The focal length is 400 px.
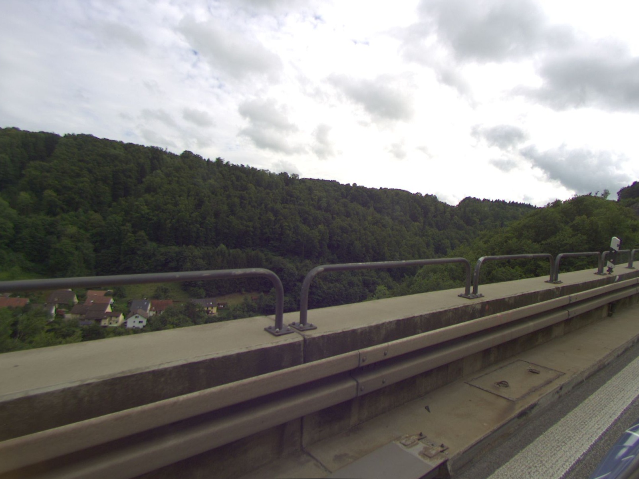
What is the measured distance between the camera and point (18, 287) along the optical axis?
165 centimetres

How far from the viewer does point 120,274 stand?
6.17ft

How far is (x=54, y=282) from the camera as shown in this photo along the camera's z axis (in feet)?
5.64

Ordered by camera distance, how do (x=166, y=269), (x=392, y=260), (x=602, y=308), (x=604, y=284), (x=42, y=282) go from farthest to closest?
1. (x=602, y=308)
2. (x=604, y=284)
3. (x=392, y=260)
4. (x=166, y=269)
5. (x=42, y=282)

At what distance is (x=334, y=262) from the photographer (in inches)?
112

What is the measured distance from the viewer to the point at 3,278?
1.68 meters

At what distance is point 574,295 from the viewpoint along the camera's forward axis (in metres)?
5.09

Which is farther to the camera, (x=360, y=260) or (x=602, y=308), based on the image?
(x=602, y=308)

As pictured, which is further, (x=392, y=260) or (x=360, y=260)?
(x=392, y=260)

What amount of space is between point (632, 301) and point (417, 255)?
24.3 ft

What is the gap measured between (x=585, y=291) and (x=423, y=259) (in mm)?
3554

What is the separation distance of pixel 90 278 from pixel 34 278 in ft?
0.67

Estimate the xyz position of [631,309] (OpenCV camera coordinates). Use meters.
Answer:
(5.95, 1.30, 7.56)

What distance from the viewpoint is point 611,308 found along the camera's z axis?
275 inches

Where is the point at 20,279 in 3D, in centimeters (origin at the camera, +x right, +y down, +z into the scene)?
(-124, 16, 165)

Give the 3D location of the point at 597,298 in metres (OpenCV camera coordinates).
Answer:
(4.20, 0.87, 6.00)

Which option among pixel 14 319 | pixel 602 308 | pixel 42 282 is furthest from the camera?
pixel 14 319

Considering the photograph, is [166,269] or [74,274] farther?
[166,269]

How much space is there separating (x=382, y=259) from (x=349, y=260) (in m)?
0.38

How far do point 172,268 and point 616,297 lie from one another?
24.7 ft

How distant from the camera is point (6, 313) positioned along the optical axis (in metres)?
15.1

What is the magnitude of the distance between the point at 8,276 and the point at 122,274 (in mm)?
429

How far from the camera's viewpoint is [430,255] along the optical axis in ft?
11.2
